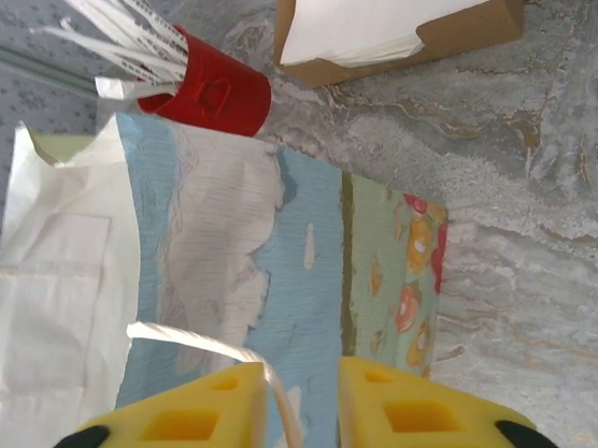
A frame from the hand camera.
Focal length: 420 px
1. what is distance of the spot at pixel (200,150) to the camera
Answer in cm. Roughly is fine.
Looks like 15 cm.
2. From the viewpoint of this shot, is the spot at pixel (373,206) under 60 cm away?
Yes.
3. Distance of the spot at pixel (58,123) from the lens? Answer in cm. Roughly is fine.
Depth: 81 cm.
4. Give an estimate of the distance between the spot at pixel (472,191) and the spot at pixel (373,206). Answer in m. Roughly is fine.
It comes to 0.12 m.
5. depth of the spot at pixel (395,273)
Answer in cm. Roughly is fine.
Somewhere near 27 cm.
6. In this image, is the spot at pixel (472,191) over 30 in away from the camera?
No.
